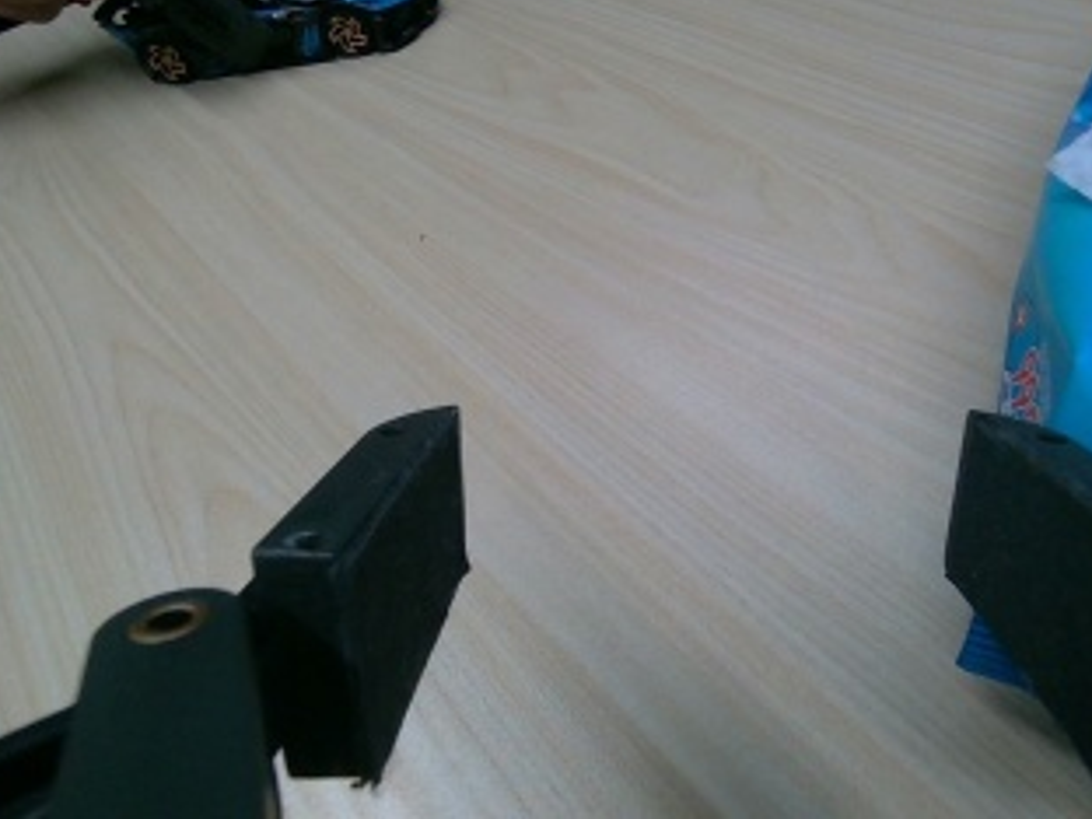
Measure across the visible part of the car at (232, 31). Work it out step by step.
True size ≈ 14.6 cm
Opposite edges: (106, 31), (421, 31)
Size in the image = 421 - 106 = 315 px
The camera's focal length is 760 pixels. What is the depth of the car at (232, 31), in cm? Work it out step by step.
Depth = focal length * true size / size in the image = 760 * 14.6 / 315 = 35.2 cm
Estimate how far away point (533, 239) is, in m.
0.239
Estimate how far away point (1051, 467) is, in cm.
7.9
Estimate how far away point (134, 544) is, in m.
0.185
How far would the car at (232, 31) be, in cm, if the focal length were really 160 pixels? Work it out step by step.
Depth = focal length * true size / size in the image = 160 * 14.6 / 315 = 7.4 cm
